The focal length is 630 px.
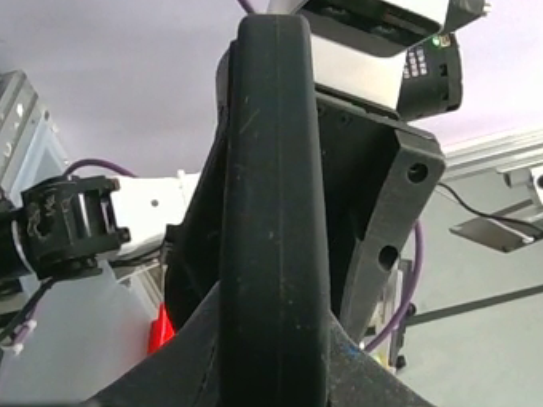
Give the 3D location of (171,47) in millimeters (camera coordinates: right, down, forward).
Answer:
(-122, -191, 770)

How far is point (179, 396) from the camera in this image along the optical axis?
3.13 inches

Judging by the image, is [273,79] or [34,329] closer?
[273,79]

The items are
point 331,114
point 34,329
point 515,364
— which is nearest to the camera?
point 331,114

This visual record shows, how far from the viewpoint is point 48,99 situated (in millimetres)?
809

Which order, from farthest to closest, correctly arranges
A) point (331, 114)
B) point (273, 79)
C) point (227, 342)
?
point (331, 114), point (273, 79), point (227, 342)

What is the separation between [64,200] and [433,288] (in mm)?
2915

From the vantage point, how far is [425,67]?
0.295m

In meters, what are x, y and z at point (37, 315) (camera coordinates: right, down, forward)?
(-0.254, 0.121, 0.676)

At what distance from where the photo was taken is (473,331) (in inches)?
117.62

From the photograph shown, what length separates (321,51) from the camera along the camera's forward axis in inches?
9.11

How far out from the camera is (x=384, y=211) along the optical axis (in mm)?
225

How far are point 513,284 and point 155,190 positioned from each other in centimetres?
291.0

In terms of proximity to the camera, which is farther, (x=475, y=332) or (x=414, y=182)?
(x=475, y=332)

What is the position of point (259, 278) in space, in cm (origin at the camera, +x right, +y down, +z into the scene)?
(-0.1, 0.9, 7.7)

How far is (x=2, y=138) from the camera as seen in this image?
701 millimetres

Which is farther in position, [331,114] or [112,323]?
[112,323]

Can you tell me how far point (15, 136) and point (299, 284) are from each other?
2.384 feet

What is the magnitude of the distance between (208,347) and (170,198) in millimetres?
473

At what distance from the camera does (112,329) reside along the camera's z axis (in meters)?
0.860

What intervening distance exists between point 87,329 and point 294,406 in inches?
29.80

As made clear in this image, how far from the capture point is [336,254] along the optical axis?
235 mm

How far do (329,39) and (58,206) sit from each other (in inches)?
14.28
